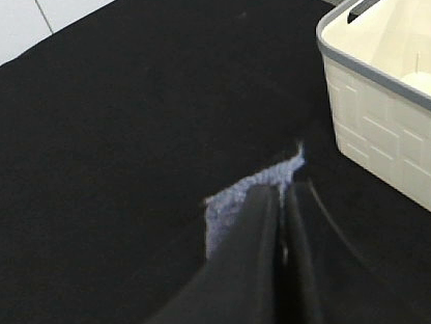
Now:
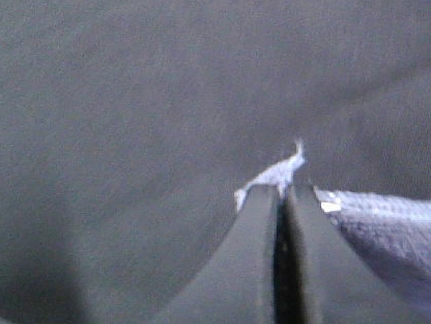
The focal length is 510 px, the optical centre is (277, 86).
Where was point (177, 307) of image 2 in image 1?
on the gripper
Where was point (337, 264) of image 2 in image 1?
on the gripper
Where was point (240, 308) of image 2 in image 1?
on the gripper
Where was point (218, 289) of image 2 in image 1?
on the gripper
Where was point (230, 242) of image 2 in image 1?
on the gripper
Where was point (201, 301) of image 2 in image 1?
on the gripper
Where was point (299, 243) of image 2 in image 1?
on the gripper
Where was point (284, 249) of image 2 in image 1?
on the gripper
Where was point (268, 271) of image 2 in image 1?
on the gripper
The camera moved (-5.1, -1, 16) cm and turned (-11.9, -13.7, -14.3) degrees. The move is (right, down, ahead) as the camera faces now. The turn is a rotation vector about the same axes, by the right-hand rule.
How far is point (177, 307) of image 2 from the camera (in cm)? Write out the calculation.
In image 1: it moves with the camera, so can't triangulate
Depth ≈ 7.1 cm
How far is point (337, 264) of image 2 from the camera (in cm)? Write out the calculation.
In image 1: it moves with the camera, so can't triangulate
Depth ≈ 8.2 cm
